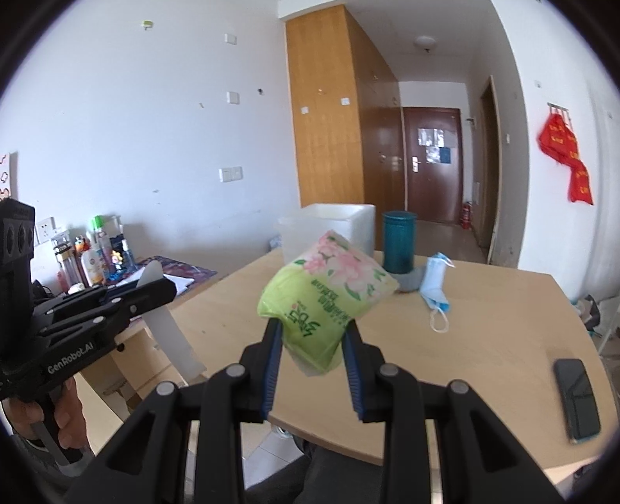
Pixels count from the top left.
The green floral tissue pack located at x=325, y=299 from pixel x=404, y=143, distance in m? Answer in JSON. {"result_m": 4.3}
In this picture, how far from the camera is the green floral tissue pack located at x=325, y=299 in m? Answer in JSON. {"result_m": 0.1}
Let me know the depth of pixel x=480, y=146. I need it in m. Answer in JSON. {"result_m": 2.4}
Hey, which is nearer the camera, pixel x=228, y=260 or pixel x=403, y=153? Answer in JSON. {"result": "pixel x=228, y=260"}
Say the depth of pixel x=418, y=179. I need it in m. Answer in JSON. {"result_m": 3.7}
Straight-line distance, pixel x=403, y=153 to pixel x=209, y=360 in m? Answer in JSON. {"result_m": 4.2}
